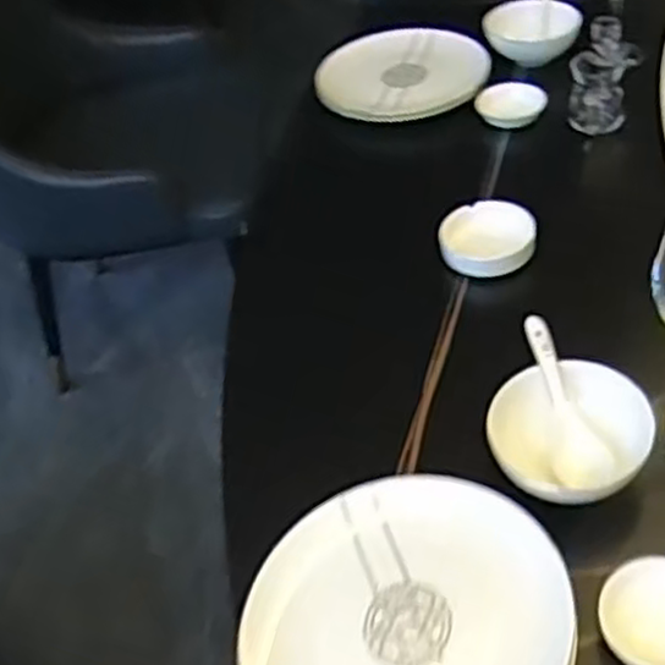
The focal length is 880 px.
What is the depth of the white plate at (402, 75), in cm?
104.9
